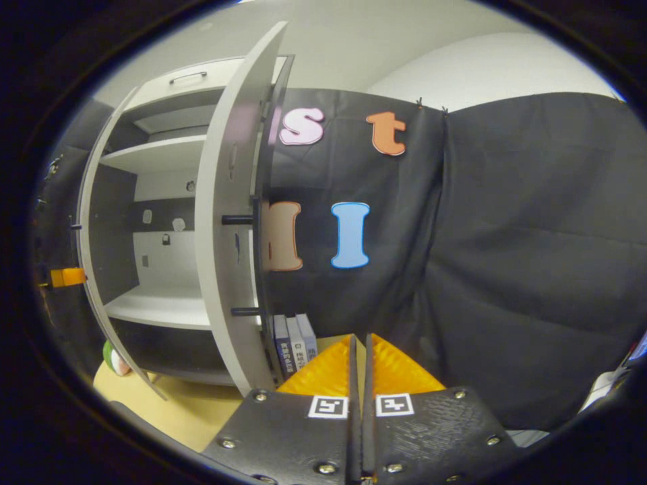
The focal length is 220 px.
Prompt: What's the depth to the surface at (410, 285), in cm? No need to be exact. Reply in plain English.
Response: The depth is 102 centimeters.

Prompt: Please tell me the depth of the surface at (423, 280) as seen from the camera. Give it in cm. No need to be exact. Reply in plain English.
Response: Somewhere near 102 centimeters.

Prompt: Can you estimate how far the surface at (447, 201) is from the surface at (424, 183), in cm? No need to be exact. Reply in plain English.
Response: About 15 centimeters, straight-line.

Prompt: Tell me if the surface at (530, 234) is beyond 37 centimeters from the camera.
Response: yes

